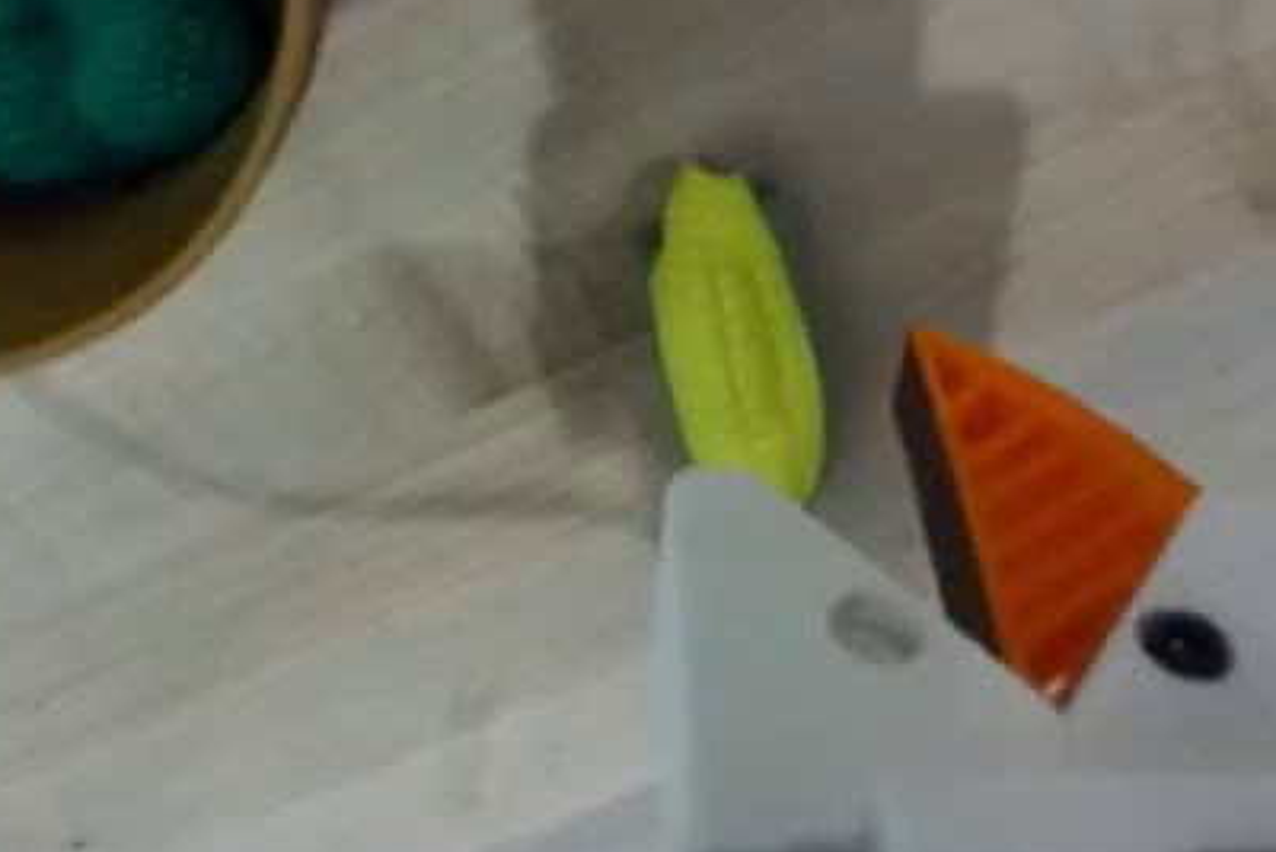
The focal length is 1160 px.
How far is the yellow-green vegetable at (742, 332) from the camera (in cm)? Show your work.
True size ≈ 3.2 cm
Edge pixels: (660, 353), (806, 317)
Size in the image = √((806 − 660)² + (353 − 317)²) = 150 px
Depth = focal length × true size / size in the image = 1160 × 3.2 / 150 = 24.7 cm
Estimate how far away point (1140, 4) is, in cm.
25.6
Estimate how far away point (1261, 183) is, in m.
0.27
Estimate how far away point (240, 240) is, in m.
0.27
